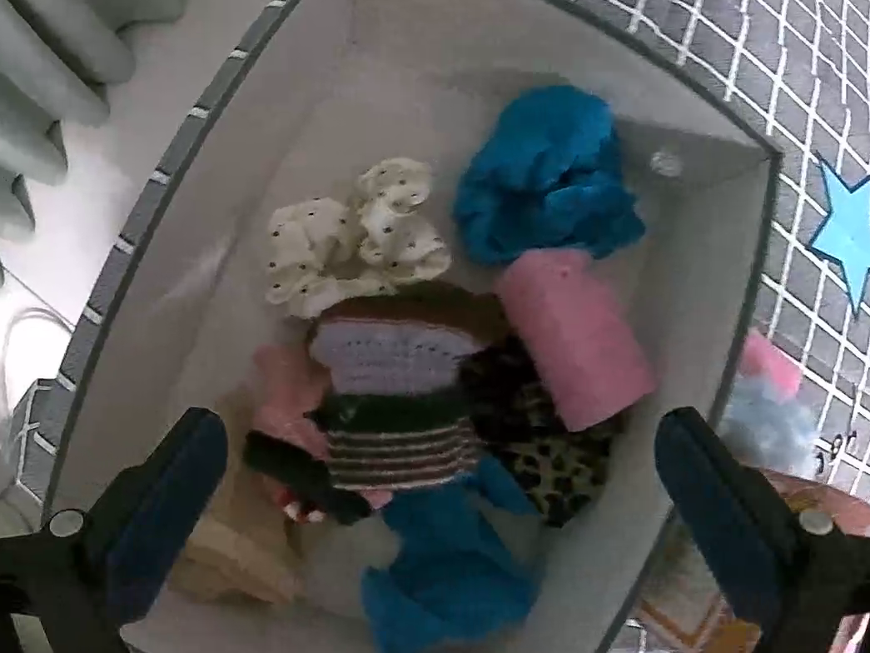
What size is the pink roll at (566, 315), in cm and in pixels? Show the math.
Physical size ≈ 6.9 cm
Endpoints: (533, 251), (618, 412)
Apparent size = √((618 − 533)² + (412 − 251)²) = 182 px
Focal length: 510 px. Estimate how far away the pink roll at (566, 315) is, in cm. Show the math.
Depth = focal length × physical size ÷ apparent size = 510 × 6.9 ÷ 182 = 19.3 cm
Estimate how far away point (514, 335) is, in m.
0.215
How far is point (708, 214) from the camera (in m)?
0.223
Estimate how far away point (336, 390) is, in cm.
17.1
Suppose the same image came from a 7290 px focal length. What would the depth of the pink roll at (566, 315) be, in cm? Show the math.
Depth = focal length × physical size ÷ apparent size = 7290 × 6.9 ÷ 182 = 276.4 cm
